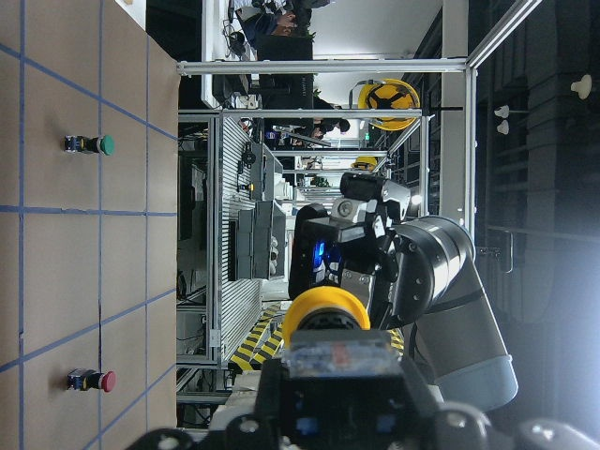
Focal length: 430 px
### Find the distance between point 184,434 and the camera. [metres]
Approximately 0.108 m

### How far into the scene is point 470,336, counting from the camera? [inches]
Approximately 15.7 in

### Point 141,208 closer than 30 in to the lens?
No

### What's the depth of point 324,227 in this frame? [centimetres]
Approximately 33.5 cm

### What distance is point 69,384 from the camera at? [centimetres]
Approximately 82.3 cm

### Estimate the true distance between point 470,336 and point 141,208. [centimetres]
Approximately 93.3 cm

